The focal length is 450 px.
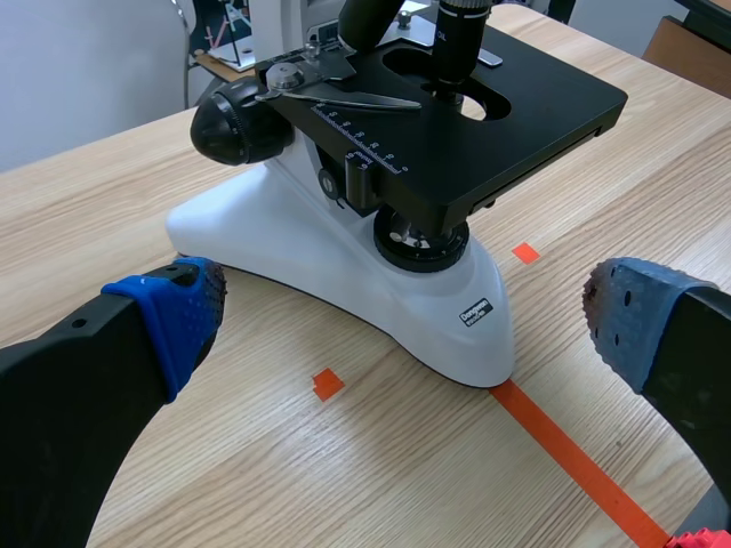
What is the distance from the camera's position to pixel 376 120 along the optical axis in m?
0.218

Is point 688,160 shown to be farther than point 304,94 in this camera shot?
Yes

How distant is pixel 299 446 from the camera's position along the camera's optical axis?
29.7 centimetres

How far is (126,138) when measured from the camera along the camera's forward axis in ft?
1.629

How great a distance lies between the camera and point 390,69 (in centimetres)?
25.9

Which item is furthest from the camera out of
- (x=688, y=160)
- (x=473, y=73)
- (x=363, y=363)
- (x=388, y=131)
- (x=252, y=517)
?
(x=688, y=160)

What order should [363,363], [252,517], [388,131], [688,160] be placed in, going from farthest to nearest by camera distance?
[688,160], [363,363], [252,517], [388,131]

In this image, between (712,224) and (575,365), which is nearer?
(575,365)

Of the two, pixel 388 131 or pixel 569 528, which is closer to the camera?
pixel 388 131

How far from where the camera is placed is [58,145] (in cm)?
117.7

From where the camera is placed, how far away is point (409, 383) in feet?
1.072

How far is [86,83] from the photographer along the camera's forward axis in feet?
3.805

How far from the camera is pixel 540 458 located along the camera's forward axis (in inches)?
11.66

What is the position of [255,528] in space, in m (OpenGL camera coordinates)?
(-0.068, -0.147, -0.267)

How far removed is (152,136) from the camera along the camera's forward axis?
1.643 ft

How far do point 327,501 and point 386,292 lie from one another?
13.7cm

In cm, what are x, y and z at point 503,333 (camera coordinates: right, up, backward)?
(9.0, -3.5, -30.4)

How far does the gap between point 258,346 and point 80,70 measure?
1184 mm

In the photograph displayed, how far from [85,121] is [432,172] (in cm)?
134.1

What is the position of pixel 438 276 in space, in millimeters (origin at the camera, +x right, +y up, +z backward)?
(45, 4, -299)

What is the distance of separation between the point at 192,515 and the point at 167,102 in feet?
4.589

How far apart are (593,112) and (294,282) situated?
0.229 metres

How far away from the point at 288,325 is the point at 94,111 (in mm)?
1209
